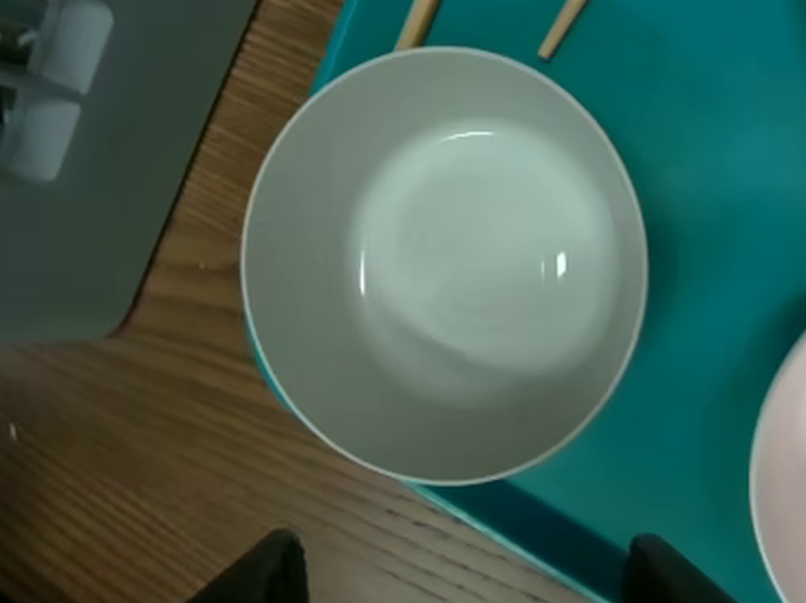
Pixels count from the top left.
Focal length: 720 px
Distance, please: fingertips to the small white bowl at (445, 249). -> 154 millimeters
